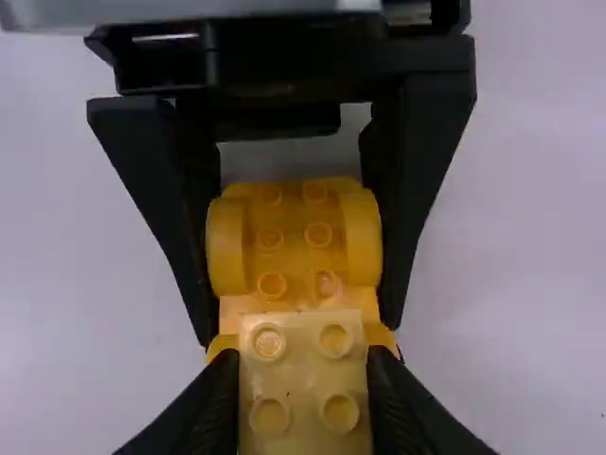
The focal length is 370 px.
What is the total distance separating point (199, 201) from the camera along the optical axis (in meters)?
0.108

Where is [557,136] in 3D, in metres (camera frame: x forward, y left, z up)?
(0.168, -0.116, 0.043)

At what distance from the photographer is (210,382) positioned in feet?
0.238

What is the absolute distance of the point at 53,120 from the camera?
0.590 feet

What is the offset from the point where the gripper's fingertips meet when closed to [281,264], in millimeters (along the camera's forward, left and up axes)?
(13, 7, 25)

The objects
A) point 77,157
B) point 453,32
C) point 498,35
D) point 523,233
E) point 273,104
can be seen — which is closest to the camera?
point 453,32

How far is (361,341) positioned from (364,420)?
0.70 inches

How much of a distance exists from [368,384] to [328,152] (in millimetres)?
106

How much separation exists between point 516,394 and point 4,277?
199 mm

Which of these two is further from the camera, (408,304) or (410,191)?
(408,304)

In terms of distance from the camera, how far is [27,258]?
0.151 metres

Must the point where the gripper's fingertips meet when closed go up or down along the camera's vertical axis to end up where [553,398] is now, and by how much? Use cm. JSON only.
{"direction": "down", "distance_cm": 2.2}

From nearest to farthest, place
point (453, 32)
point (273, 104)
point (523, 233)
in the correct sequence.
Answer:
point (453, 32), point (273, 104), point (523, 233)

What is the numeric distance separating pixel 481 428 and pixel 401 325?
0.135 feet

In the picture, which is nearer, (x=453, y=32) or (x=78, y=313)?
(x=453, y=32)

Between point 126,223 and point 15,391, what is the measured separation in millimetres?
71

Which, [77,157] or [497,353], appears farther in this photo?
[77,157]

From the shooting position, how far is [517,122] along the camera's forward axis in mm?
172

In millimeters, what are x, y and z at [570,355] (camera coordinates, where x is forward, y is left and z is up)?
(131, -95, -44)

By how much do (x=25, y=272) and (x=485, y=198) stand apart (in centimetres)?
19.2

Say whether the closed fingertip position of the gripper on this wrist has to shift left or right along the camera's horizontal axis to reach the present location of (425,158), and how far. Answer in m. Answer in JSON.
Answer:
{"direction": "right", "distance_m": 0.031}

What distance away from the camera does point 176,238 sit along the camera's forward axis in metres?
0.104

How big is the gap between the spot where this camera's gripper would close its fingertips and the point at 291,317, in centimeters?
1.4

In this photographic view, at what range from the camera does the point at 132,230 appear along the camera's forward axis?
0.155 m

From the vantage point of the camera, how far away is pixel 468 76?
90 millimetres

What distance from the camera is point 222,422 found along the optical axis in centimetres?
7.4

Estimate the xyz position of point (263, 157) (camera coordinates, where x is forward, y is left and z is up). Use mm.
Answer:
(167, 18, 33)
